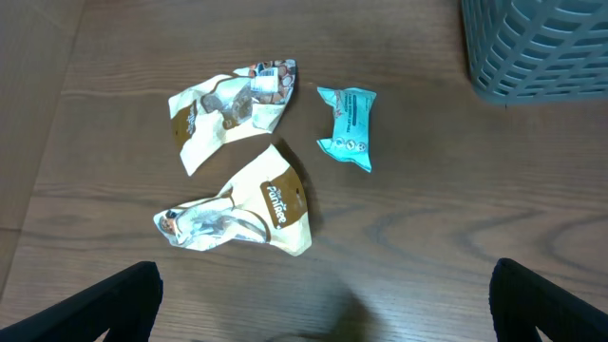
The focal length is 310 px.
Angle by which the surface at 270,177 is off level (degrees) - 10°
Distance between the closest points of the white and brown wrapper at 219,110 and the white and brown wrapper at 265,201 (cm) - 4 cm
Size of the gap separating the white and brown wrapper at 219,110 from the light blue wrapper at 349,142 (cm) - 4 cm
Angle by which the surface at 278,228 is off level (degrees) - 12°
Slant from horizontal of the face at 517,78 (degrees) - 80°
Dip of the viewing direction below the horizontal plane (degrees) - 72°
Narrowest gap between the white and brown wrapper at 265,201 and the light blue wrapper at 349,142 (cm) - 5 cm
